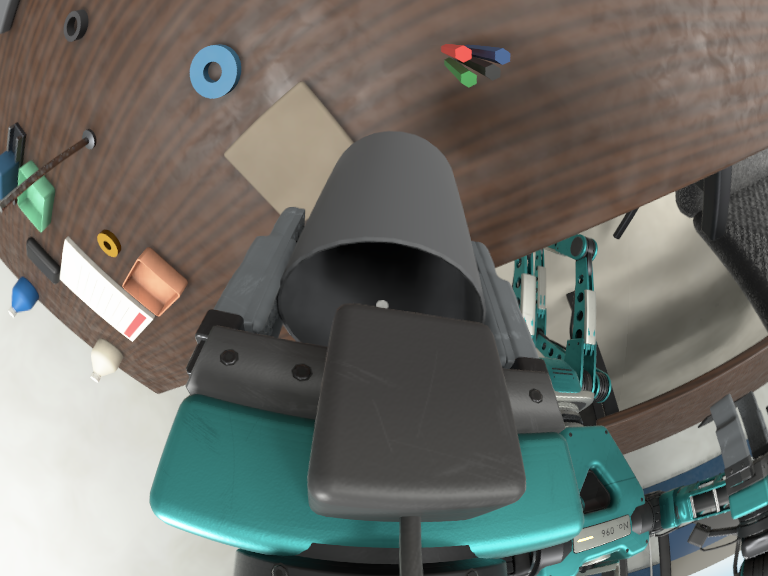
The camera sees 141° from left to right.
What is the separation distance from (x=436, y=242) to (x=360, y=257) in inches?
4.23

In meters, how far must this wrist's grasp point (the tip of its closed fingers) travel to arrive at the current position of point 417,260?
0.04

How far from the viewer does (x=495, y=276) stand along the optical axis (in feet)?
0.43

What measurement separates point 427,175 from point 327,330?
0.09 meters

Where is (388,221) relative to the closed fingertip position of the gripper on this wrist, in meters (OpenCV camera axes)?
(0.002, 0.000, -0.062)

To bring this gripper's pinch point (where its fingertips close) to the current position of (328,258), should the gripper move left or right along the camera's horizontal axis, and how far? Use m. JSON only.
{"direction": "left", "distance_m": 0.031}

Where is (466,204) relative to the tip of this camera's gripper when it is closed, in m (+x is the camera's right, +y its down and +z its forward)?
(0.095, -0.075, 0.184)

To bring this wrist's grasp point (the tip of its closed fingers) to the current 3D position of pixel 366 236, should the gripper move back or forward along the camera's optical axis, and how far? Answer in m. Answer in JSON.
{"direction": "back", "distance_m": 0.067}

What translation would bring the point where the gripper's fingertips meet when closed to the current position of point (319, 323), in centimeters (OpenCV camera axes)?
(-3.1, 3.8, -1.0)

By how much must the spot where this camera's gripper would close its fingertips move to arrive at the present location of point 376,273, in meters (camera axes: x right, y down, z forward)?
(-0.005, 0.012, 0.035)

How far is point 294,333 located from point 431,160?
0.10 m

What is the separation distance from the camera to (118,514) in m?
1.02

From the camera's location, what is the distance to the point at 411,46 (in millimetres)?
224

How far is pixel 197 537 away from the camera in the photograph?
4.476 feet

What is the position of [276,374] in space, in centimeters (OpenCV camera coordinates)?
(-2.4, 1.9, 6.5)

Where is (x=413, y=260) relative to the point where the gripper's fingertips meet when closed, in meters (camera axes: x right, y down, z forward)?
(0.019, 0.004, 0.041)

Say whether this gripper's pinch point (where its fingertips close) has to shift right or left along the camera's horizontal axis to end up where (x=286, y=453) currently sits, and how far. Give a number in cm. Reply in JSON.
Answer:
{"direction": "left", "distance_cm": 1.8}

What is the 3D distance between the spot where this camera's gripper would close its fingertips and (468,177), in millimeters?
209

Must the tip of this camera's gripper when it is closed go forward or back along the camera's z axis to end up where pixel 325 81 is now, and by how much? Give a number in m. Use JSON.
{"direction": "forward", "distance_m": 0.096}

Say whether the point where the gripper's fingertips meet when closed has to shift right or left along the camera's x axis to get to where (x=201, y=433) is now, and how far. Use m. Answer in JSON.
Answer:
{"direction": "left", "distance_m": 0.036}
